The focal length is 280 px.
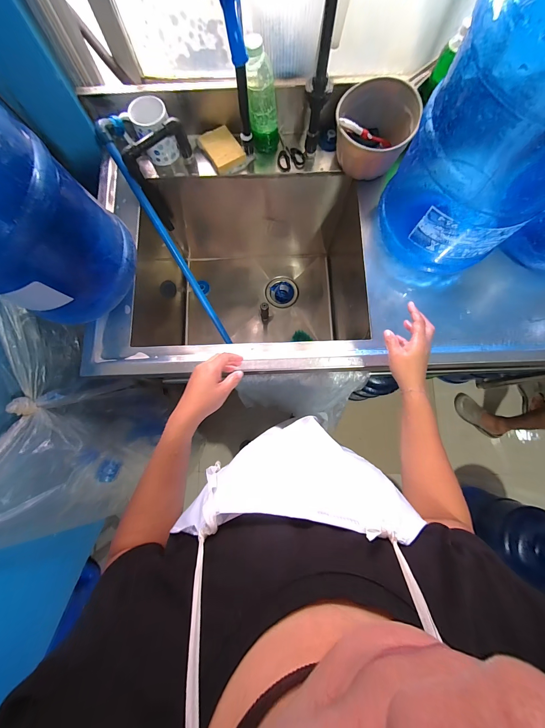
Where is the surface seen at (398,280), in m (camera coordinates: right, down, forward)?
(0.287, -0.189, 0.631)

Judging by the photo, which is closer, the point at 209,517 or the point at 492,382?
the point at 209,517

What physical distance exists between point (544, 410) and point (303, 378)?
38.95 inches

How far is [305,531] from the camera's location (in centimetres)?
23.6

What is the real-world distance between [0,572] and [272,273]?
106.2 centimetres

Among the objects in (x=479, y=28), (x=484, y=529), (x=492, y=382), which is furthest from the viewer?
(x=492, y=382)

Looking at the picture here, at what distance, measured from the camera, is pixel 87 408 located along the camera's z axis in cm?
74.3

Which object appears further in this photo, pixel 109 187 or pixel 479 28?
pixel 109 187

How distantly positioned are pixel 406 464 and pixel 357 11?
0.888 meters

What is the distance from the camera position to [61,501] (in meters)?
0.657

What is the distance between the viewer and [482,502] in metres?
1.138

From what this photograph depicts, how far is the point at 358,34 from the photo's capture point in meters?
0.593

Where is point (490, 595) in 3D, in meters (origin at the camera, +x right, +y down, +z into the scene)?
(0.156, 0.165, 0.198)

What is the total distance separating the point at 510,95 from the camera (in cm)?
29.9

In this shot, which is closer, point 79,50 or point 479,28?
point 479,28

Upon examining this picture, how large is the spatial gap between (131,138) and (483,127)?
72.7 cm

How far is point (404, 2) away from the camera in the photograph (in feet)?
1.842

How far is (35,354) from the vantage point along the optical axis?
62.3cm

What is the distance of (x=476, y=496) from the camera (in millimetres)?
1169

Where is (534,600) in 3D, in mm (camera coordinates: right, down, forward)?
(192, 173, 203)

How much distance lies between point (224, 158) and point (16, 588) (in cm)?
111.1

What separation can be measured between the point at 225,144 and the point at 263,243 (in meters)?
0.378

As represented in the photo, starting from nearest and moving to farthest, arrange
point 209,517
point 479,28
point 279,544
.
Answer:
point 279,544
point 209,517
point 479,28
